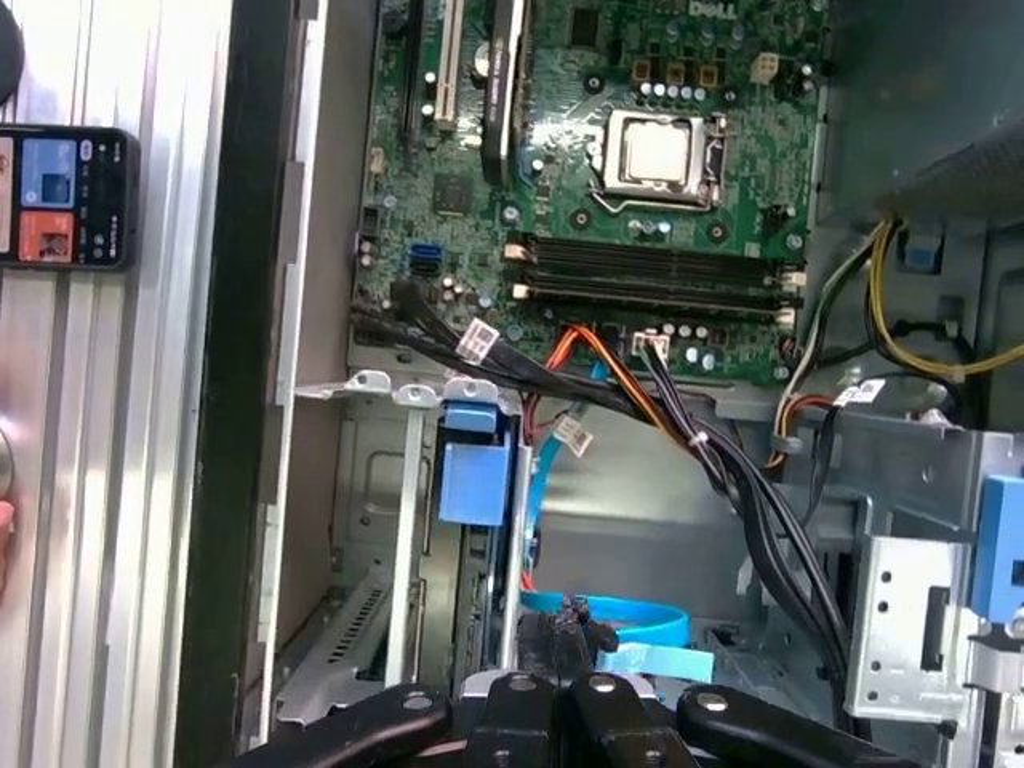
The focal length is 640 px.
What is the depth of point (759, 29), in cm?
34.3
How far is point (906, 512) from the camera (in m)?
0.238
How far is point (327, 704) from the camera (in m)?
0.224
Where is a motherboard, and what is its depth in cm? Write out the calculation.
Position in the image: (596, 164)
Endpoints: (369, 153), (813, 195)
Apparent size = sqrt((813 - 369)**2 + (195 - 153)**2) = 446 px
Actual size ~ 24.4 cm
Distance = focal length * actual size / apparent size = 640 * 24.4 / 446 = 35.0 cm
